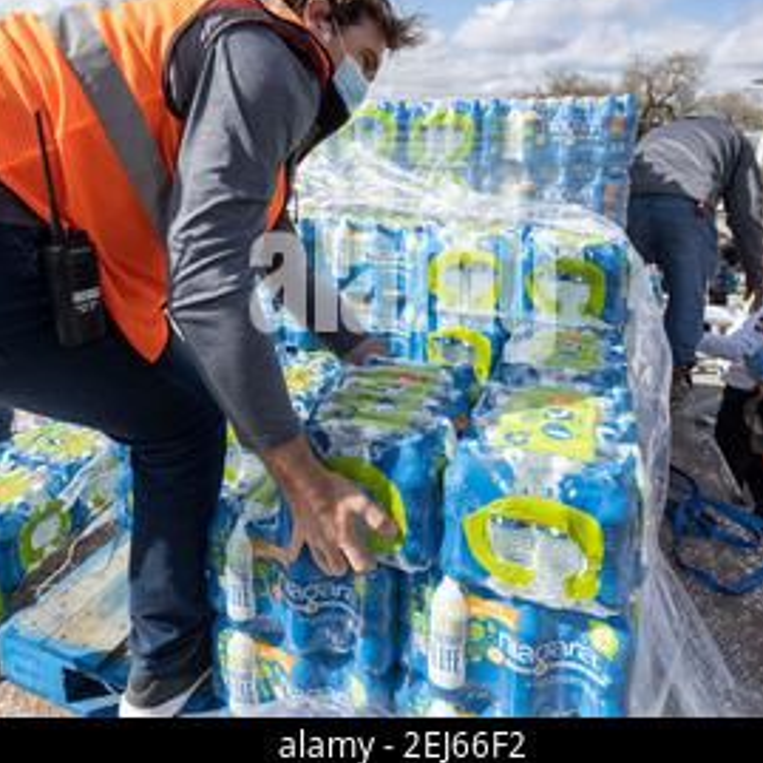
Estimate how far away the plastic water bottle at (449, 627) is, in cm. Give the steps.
Edges: (449, 577), (445, 691)
True size ≈ 21.6 cm
Size in the image = √((449 - 445)² + (691 - 577)²) = 114 px
Focal length ≈ 650 px
Distance = focal length × true size / size in the image = 650 × 21.6 / 114 = 123.2 cm
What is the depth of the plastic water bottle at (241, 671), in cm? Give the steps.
Edges: (239, 630), (242, 713)
True size ≈ 17.8 cm
Size in the image = √((242 - 239)² + (713 - 630)²) = 83 px
Distance = focal length × true size / size in the image = 650 × 17.8 / 83 = 139.4 cm
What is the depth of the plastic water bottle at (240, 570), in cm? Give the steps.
Edges: (239, 518), (244, 622)
True size ≈ 21.4 cm
Size in the image = √((244 - 239)² + (622 - 518)²) = 104 px
Distance = focal length × true size / size in the image = 650 × 21.4 / 104 = 133.7 cm
